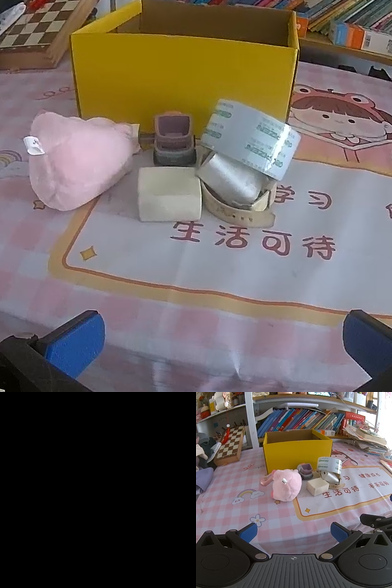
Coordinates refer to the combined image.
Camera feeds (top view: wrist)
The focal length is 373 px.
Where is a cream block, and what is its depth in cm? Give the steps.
Pixel: (168, 194)
Opposite edges: (137, 194), (201, 194)
Size in the image = 201 − 137 = 64 px
Real size ≈ 5.1 cm
Distance from the camera = focal length × real size / size in the image = 373 × 5.1 / 64 = 29.7 cm
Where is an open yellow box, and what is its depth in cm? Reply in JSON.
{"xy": [184, 68], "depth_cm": 34.7}
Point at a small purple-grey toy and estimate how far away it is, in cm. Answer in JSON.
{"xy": [175, 140], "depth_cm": 34.1}
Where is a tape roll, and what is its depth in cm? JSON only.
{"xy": [252, 140], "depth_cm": 29.2}
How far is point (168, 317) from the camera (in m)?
0.25
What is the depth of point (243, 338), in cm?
23.7
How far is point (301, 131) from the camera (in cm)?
43.7
